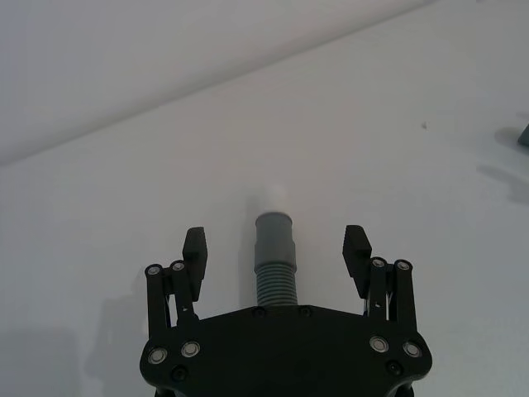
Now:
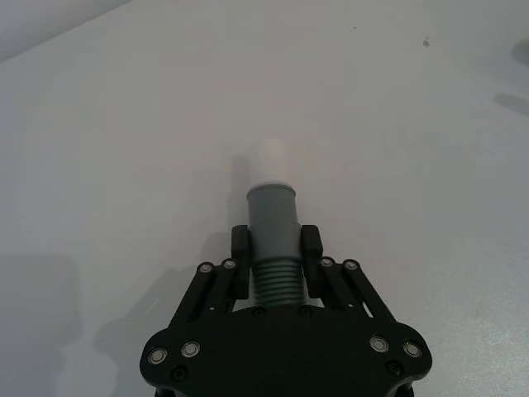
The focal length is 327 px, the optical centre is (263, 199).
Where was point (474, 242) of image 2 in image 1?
[456, 276]
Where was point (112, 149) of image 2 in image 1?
[180, 187]
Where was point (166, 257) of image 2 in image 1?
[210, 265]
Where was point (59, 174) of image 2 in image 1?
[141, 200]
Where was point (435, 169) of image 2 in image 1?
[426, 218]
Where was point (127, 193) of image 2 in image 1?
[187, 217]
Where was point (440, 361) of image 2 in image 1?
hidden
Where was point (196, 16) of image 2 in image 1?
[250, 101]
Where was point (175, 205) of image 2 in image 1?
[221, 229]
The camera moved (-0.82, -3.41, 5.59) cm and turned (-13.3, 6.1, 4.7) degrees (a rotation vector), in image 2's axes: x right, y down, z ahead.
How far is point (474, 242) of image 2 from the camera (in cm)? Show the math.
In image 1: (456, 276)
Lens distortion: small
Corrected for the turn = (456, 276) rotated by (13.3, -6.1, -4.7) degrees = (410, 183)
Parallax in x = 410 - 474 = -64 px
Pixels from centre = 410 - 263 = 147 px
Depth = (focal length * move right - pixels from centre * move ahead) / parallax = (327 * (-0.82) - 147 * 5.59) / (-64) = (-268.14 - 821.73) / (-64) = -1089.87 / (-64) = 17.0 cm
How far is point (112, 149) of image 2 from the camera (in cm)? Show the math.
In image 1: (180, 187)
Lens distortion: small
Corrected for the turn = (180, 187) rotated by (13.3, -6.1, -4.7) degrees = (134, 116)
Parallax in y = 116 - 149 = -33 px
Pixels from centre = 116 - 199 = -83 px
Depth = (focal length * move down - pixels from centre * move ahead) / parallax = (327 * (-3.41) - (-83) * 5.59) / (-33) = (-1115.07 - (-463.97)) / (-33) = -651.1 / (-33) = 19.7 cm
